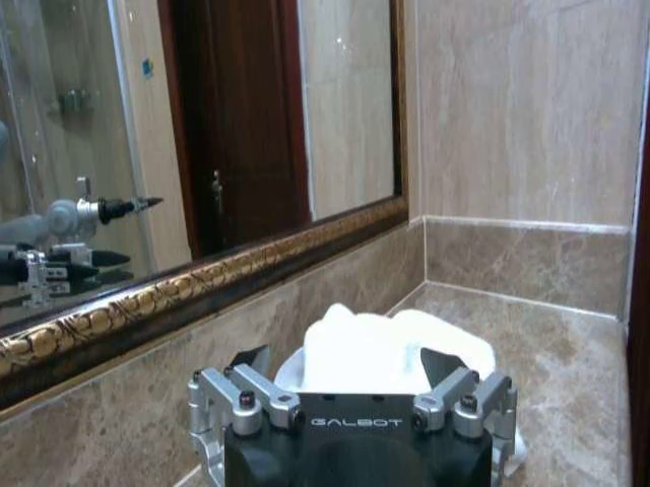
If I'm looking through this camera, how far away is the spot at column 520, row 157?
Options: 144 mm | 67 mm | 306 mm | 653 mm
653 mm
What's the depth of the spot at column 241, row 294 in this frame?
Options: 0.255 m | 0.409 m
0.409 m
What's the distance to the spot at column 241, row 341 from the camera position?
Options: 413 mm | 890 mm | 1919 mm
413 mm
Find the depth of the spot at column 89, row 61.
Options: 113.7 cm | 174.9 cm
174.9 cm
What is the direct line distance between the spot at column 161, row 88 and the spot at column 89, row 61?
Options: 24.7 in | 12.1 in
24.7 in
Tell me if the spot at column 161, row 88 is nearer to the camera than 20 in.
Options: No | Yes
No
